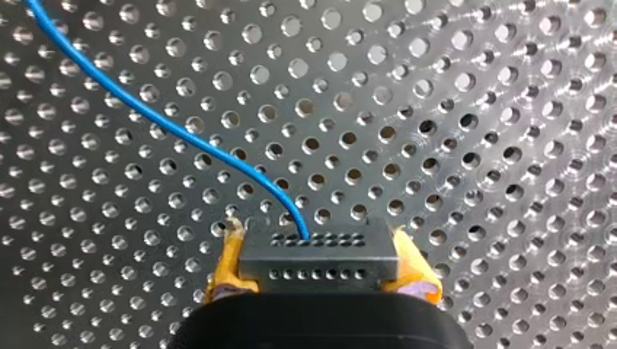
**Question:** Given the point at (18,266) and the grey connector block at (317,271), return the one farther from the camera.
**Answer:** point at (18,266)

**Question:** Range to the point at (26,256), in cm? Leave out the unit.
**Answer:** 26.7

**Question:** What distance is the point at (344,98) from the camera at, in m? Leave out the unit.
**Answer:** 0.225

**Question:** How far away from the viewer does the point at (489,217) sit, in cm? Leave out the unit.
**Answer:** 23.4

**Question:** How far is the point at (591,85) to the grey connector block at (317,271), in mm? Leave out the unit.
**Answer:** 177

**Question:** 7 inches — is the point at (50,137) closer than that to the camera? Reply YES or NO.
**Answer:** NO.

